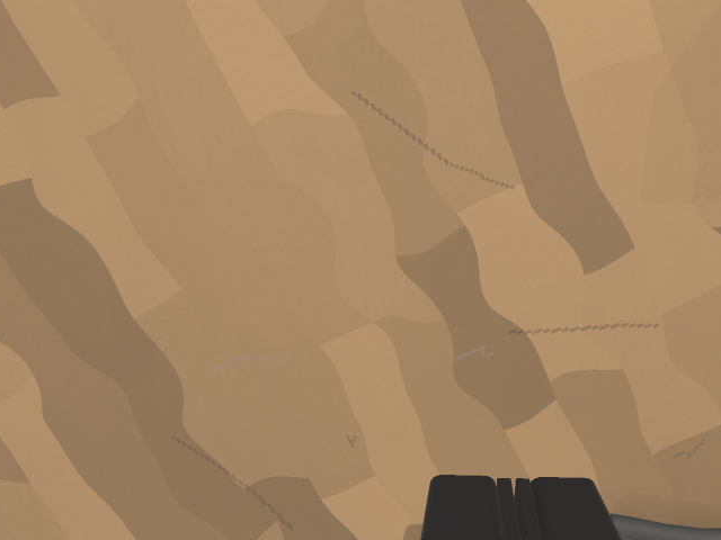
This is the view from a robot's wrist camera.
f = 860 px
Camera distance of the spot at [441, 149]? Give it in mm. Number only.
138

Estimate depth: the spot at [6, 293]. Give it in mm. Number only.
154

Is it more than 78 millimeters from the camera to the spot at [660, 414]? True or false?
True

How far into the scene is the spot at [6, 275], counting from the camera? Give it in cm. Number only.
15.2

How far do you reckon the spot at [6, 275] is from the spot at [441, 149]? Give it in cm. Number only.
7.8

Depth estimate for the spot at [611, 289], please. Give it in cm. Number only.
14.4

